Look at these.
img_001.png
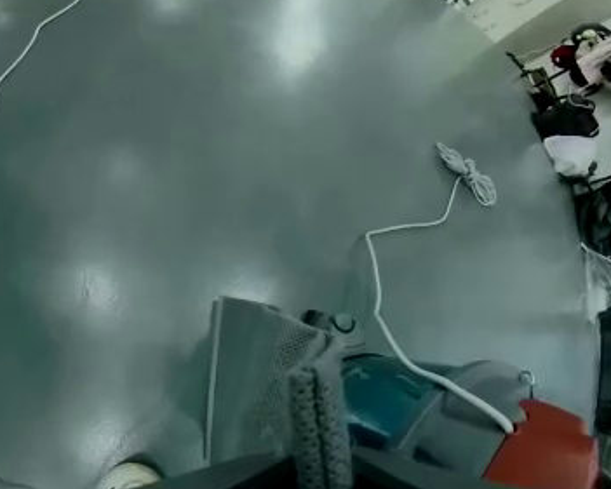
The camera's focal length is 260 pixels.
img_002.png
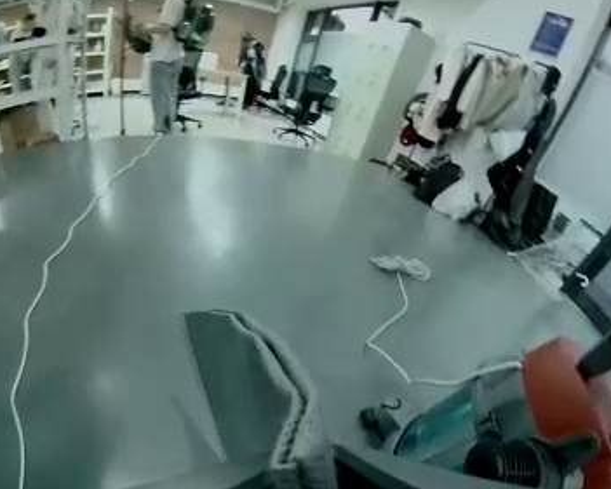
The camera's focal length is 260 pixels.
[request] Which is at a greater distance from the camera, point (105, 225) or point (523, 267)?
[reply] Point (523, 267).
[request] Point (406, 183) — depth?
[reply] Roughly 263.0 cm.
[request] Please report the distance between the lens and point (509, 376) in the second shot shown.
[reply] Roughly 24.6 cm.
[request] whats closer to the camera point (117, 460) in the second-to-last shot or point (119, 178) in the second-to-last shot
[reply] Point (117, 460) in the second-to-last shot.
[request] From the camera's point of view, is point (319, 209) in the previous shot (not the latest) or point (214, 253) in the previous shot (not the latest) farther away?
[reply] Point (319, 209) in the previous shot (not the latest).
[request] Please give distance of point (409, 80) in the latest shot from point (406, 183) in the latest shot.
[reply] Roughly 135.9 cm.
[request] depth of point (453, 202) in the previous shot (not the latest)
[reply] Roughly 76.1 cm.
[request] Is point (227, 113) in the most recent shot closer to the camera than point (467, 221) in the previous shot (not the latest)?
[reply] No.
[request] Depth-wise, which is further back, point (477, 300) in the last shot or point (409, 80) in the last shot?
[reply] Point (409, 80) in the last shot.
